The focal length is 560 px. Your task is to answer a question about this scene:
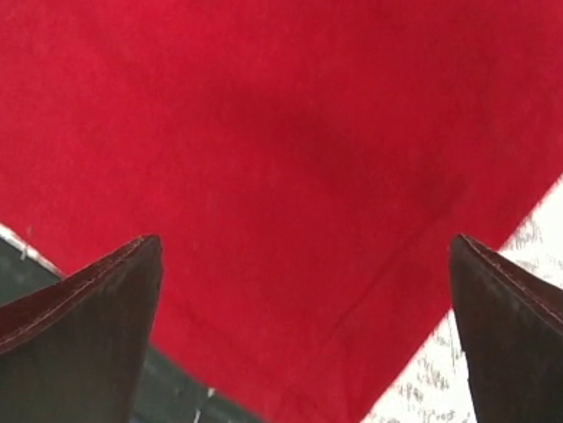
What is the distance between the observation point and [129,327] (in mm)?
126

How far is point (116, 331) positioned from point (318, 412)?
17.2cm

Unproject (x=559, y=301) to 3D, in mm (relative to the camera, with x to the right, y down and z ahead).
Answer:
(48, 16, 96)

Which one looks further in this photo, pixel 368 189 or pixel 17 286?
pixel 17 286

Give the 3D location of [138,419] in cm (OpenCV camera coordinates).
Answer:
(-7.9, 11.4, 32.1)

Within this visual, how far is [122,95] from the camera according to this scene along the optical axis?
23.7cm

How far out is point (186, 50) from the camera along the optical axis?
218mm

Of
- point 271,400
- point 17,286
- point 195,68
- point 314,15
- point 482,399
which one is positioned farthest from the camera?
point 17,286

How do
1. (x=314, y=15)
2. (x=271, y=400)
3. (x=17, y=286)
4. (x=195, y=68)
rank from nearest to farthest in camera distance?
(x=314, y=15), (x=195, y=68), (x=271, y=400), (x=17, y=286)

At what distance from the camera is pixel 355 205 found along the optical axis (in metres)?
0.220

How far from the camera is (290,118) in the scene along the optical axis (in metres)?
0.215

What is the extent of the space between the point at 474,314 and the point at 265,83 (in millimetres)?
123

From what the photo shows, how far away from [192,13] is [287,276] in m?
0.114

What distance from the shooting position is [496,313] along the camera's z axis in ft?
0.366

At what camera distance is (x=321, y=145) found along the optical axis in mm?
215

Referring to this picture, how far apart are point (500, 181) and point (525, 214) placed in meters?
0.015

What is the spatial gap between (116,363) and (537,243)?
0.157m

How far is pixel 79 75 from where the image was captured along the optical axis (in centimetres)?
24.0

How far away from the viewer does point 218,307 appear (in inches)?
10.39

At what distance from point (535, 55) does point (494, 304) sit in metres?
0.103

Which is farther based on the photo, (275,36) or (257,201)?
(257,201)

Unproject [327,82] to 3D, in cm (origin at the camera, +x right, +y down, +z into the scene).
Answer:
(1.7, -4.8, 20.4)

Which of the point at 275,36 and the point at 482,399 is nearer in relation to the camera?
the point at 482,399
